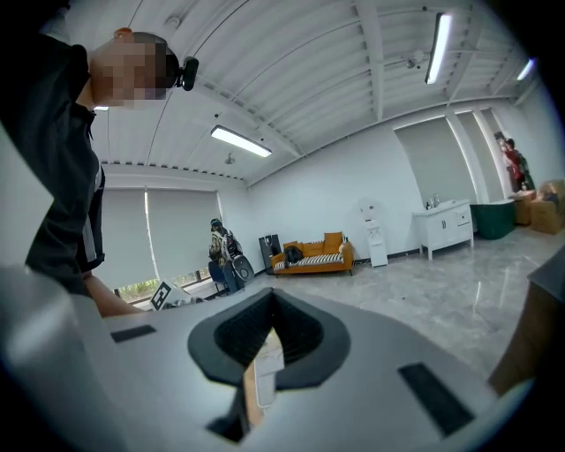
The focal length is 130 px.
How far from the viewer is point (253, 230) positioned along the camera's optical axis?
4132 mm

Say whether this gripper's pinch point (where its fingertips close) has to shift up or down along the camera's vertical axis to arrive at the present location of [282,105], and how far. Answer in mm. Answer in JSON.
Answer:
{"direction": "up", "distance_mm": 1912}

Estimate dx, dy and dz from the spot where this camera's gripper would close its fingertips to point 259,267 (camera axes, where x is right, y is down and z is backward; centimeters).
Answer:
(-45.5, 121.1, -384.5)

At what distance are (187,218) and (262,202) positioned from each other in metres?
2.114

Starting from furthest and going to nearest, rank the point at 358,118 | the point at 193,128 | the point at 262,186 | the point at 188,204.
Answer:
the point at 262,186, the point at 188,204, the point at 358,118, the point at 193,128

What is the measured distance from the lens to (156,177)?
220.7 centimetres

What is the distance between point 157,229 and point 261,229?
2.745 meters

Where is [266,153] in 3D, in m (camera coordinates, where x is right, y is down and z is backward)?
(-0.151, -1.362, -2.320)

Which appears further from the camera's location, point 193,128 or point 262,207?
point 262,207

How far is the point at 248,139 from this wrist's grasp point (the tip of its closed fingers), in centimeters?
229.7

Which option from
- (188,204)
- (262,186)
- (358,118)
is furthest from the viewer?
(262,186)

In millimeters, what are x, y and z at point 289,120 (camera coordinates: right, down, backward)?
(265, -1873, -2006)

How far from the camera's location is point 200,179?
9.695 ft

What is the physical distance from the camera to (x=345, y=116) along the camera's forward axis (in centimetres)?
200.1

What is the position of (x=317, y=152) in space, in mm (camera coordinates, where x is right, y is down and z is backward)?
(1036, -1766, -2888)

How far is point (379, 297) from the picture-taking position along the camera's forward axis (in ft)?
4.215

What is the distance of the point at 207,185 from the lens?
10.782ft

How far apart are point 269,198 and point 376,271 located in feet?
10.320

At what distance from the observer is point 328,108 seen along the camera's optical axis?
179.1 centimetres

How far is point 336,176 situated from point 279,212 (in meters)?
1.742

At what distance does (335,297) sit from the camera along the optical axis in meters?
1.670

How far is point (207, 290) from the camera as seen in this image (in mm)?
2655

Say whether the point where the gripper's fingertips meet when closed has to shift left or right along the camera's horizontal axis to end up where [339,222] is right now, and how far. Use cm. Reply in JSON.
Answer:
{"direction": "right", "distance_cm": 145.3}

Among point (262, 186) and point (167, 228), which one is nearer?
point (167, 228)

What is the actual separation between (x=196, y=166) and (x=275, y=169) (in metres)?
1.989

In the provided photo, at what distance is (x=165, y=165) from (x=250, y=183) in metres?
2.403

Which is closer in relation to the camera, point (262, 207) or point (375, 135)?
point (375, 135)
